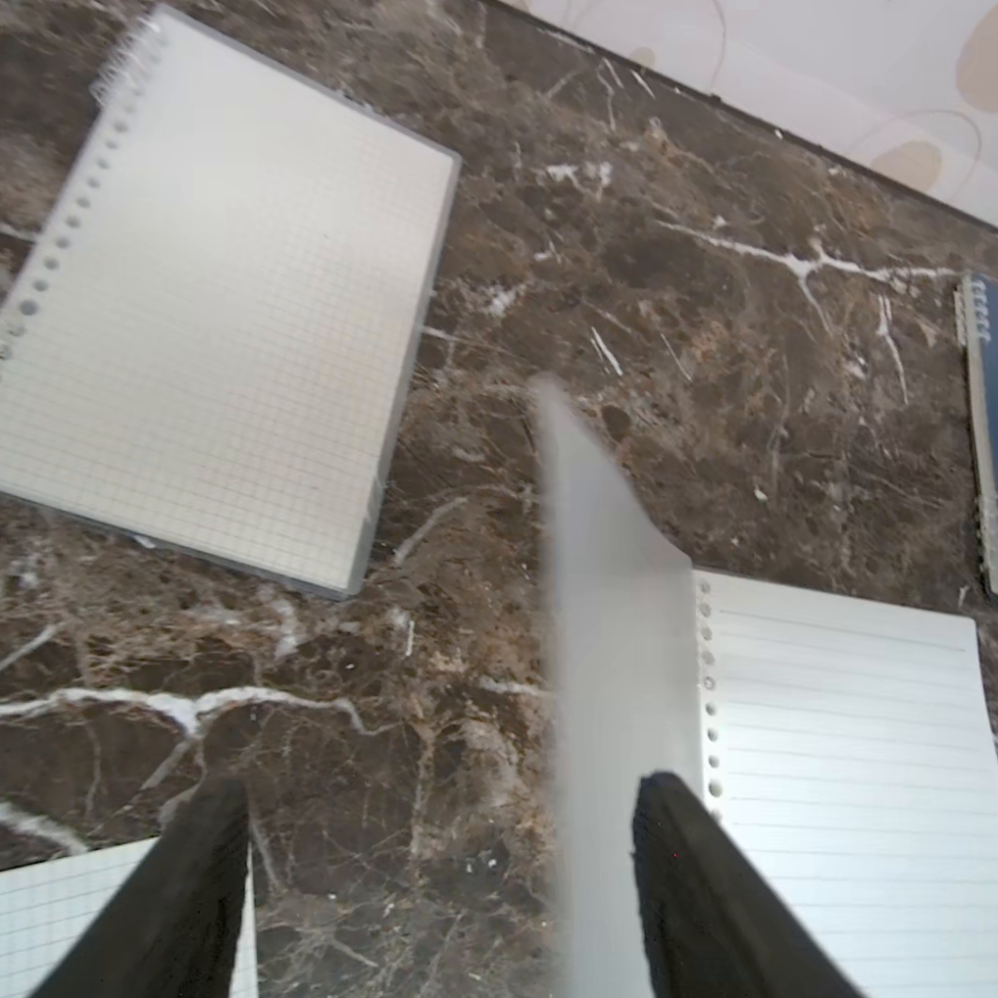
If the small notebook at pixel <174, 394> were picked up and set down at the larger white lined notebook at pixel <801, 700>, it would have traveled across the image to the right.
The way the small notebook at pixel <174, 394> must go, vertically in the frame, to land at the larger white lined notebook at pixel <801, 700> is down.
